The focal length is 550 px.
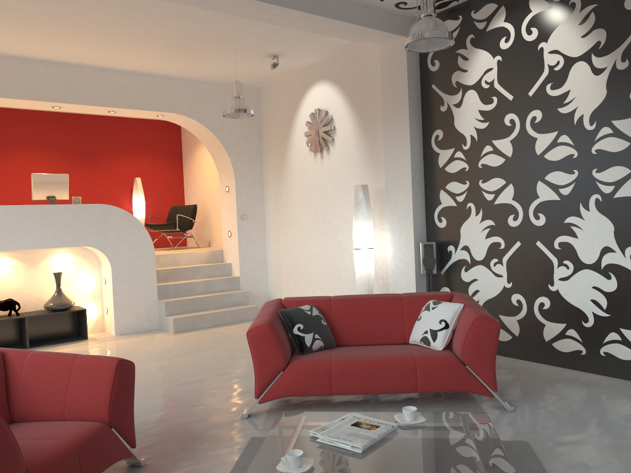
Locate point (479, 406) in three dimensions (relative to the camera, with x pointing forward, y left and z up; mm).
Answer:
(3944, -1185, -1225)

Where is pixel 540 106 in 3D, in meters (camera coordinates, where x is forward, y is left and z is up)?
(4.85, -2.00, 1.16)

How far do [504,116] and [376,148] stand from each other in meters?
1.75

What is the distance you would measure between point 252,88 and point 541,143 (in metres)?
4.92

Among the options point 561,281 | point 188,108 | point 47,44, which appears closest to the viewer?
point 561,281

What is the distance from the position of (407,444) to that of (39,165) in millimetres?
8793

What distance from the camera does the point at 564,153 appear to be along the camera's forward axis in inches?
185

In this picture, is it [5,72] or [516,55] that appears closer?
[516,55]

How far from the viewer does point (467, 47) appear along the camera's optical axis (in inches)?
214

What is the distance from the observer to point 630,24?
423cm

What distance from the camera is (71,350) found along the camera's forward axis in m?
6.40

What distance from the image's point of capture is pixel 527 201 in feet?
16.4

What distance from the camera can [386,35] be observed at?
5.73 m

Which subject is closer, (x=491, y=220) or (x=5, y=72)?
(x=491, y=220)

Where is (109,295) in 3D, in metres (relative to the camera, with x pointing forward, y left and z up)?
(7.30, 2.75, -0.79)

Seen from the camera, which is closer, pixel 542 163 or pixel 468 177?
pixel 542 163

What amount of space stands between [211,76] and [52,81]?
2.06 metres

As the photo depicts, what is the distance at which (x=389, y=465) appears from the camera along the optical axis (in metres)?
2.41

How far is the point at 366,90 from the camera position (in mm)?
6608

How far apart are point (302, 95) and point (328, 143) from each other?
897mm

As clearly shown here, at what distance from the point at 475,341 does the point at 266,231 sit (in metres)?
5.22

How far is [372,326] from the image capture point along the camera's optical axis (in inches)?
175

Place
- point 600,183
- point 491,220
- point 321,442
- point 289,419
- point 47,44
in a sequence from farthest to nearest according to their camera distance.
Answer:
point 47,44, point 491,220, point 600,183, point 289,419, point 321,442
